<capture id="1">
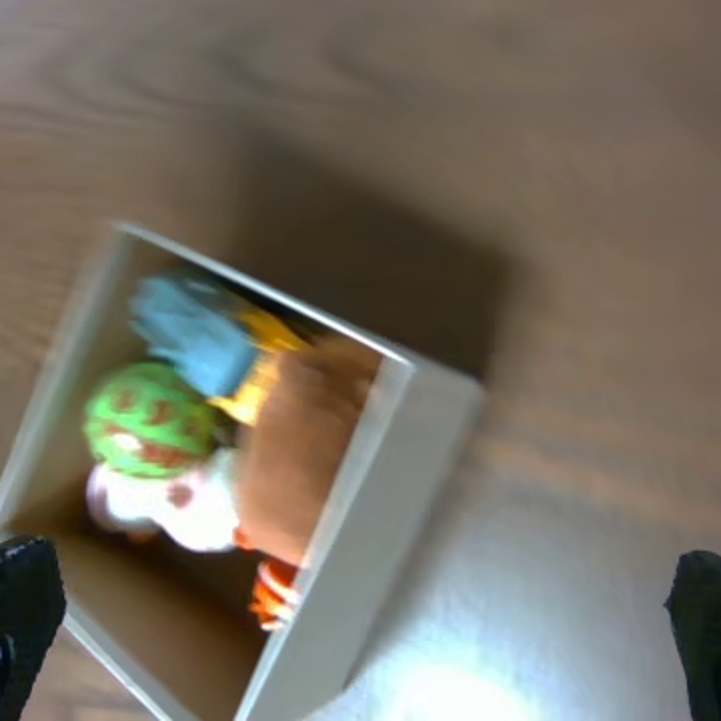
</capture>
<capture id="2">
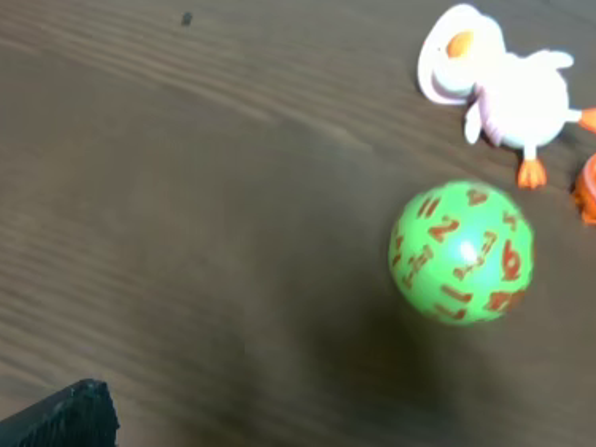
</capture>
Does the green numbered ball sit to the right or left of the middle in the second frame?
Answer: right
